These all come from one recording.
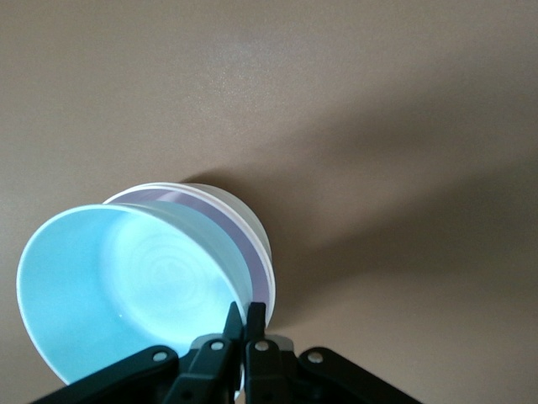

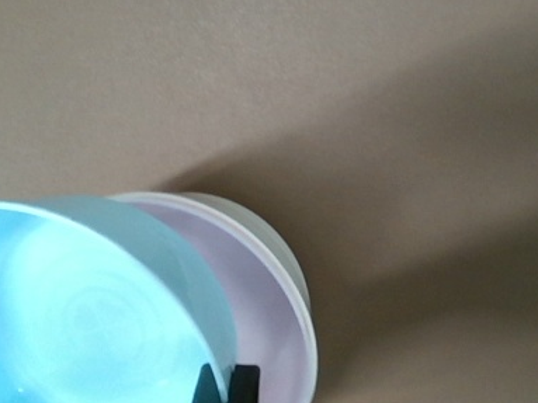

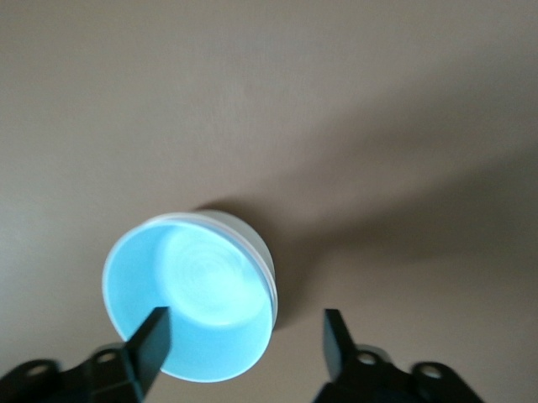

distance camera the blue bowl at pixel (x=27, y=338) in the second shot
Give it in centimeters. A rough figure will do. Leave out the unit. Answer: 19
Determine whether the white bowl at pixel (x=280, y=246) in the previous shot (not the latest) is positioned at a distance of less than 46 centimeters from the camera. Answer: Yep.
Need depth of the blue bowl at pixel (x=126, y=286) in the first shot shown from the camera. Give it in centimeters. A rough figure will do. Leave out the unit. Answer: 19
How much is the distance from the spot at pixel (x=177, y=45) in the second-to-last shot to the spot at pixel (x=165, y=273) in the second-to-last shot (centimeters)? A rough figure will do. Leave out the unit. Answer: 12
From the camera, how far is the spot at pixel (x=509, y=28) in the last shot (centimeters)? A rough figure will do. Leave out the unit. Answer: 19
